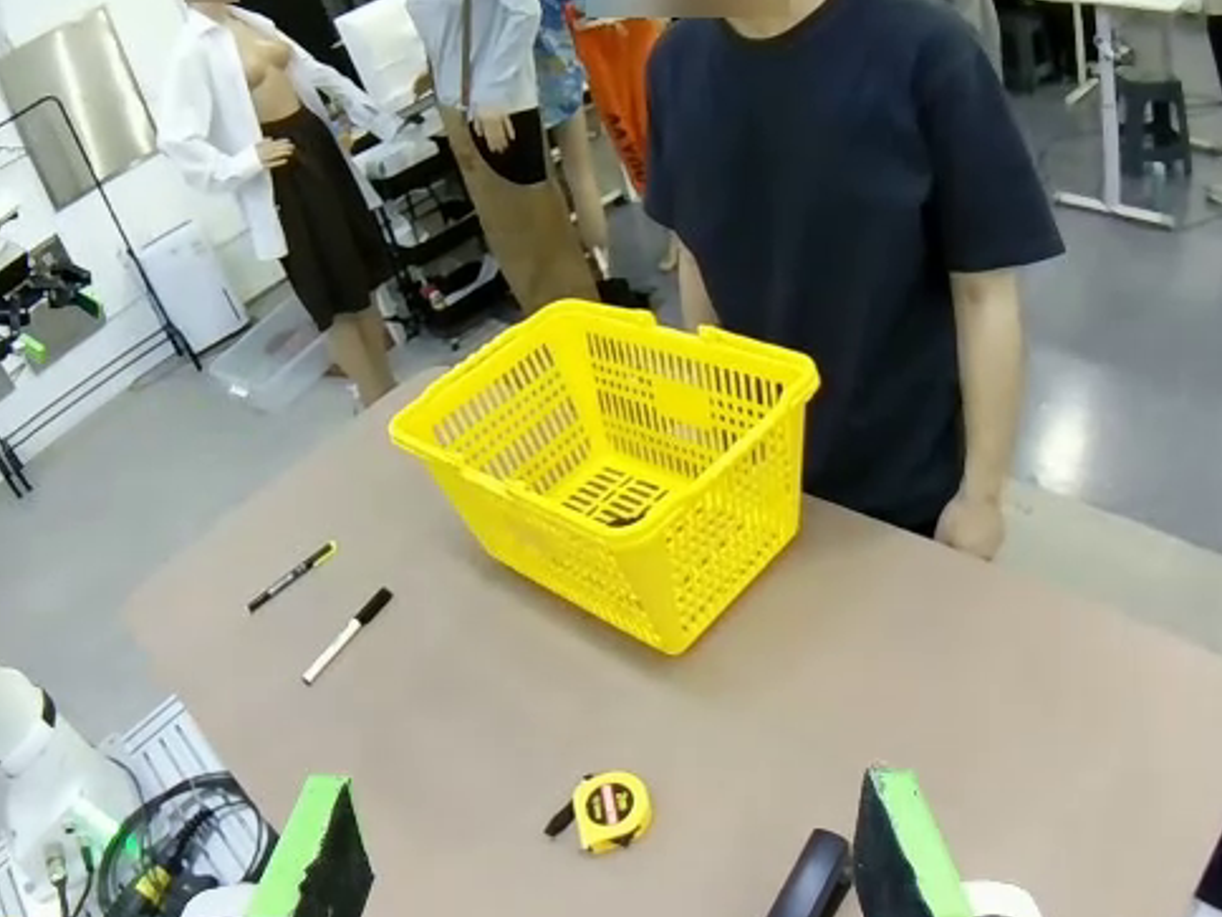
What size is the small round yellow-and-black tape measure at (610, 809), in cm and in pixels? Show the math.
Real size: about 6.9 cm
Opposite edges: (582, 845), (638, 777)
Apparent size = sqrt((638 - 582)^2 + (845 - 777)^2) = 88 px
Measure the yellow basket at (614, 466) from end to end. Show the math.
Real size: about 31.7 cm
Opposite edges: (507, 566), (738, 336)
Apparent size = sqrt((738 - 507)^2 + (566 - 336)^2) = 326 px
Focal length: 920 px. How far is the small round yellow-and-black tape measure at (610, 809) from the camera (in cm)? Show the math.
Depth = focal length * real size / apparent size = 920 * 6.9 / 88 = 72.1 cm
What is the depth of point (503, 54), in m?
1.994
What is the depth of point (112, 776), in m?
1.010
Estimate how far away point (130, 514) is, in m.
3.163
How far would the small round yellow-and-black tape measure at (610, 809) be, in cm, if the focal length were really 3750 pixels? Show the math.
Depth = focal length * real size / apparent size = 3750 * 6.9 / 88 = 294.0 cm
